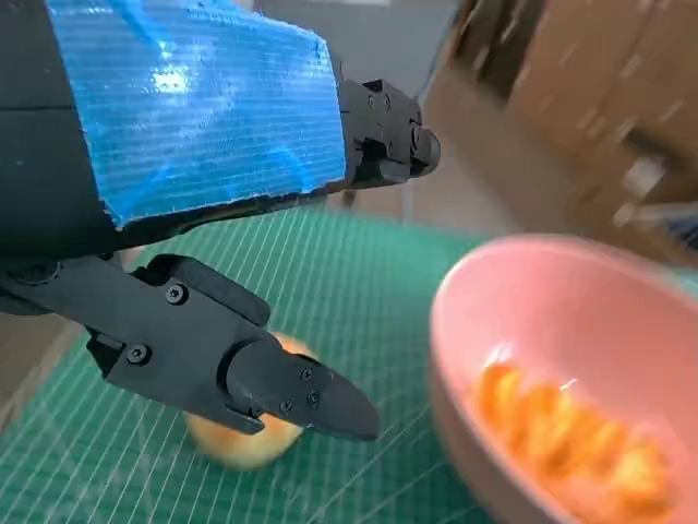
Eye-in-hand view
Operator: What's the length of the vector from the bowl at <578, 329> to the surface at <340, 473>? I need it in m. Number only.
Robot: 0.186
